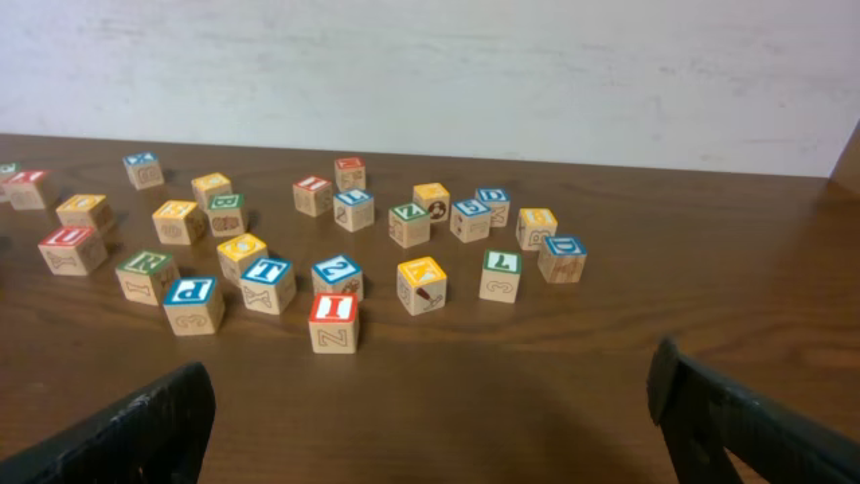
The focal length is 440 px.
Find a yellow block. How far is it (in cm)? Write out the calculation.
Location: (246, 244)
Edges: (223, 255), (258, 239)
Size in pixels = sqrt((258 - 223)^2 + (255 - 239)^2) = 38 px
True size ≈ 3.0 cm
Distance from the camera = focal length * true size / size in pixels = 440 * 3.0 / 38 = 34.7 cm
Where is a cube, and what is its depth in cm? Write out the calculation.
Location: (422, 280)
Edges: (415, 259), (428, 310)
Size in pixels = sqrt((428 - 415)^2 + (310 - 259)^2) = 53 px
True size ≈ 4.1 cm
Distance from the camera = focal length * true size / size in pixels = 440 * 4.1 / 53 = 34.0 cm
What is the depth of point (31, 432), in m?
0.248
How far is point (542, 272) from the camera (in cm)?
39.0
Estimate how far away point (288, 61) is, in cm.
54.5
